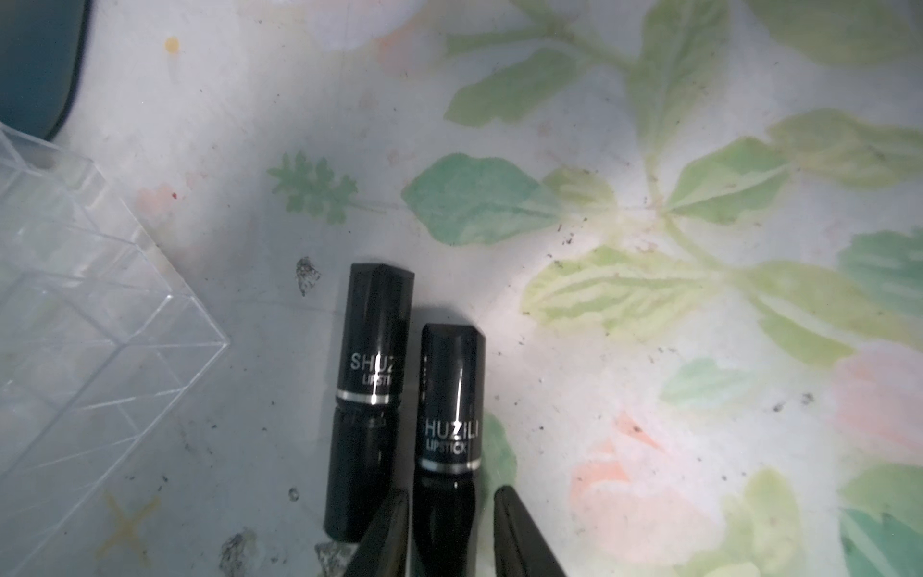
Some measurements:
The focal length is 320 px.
Relative to the jaws, the side-to-side position of the black SHUZILI lipstick seen at (370, 383) is 0.02 m to the left.
Seen from the hand camera, aiming at the black SHUZILI lipstick seen at (370, 383) calls for a shift up.
